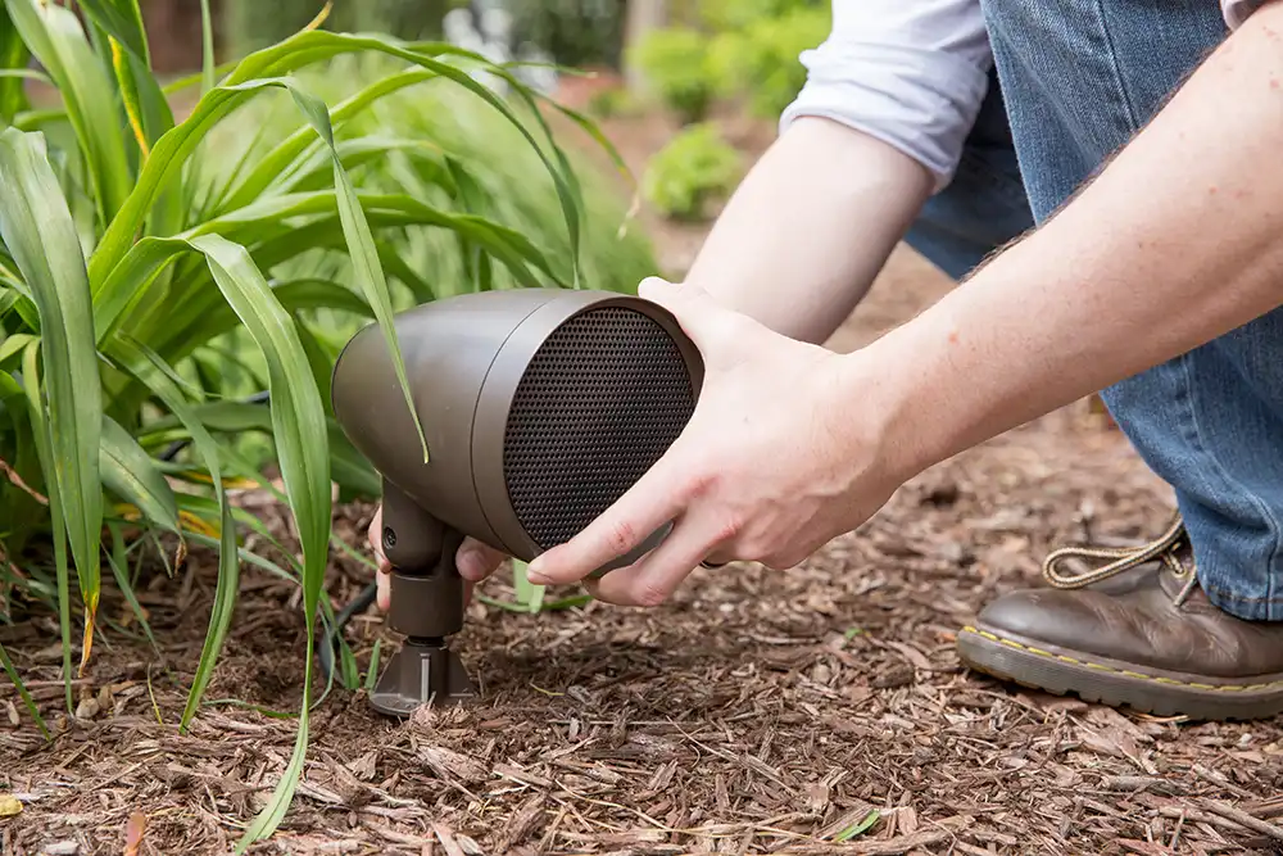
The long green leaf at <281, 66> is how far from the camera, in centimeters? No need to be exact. Approximately 109 centimeters
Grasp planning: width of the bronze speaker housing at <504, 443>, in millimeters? Approximately 189 millimeters
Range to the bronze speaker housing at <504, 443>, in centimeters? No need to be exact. Approximately 95 centimeters
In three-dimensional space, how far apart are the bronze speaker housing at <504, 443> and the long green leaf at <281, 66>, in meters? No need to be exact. Approximately 0.30 meters
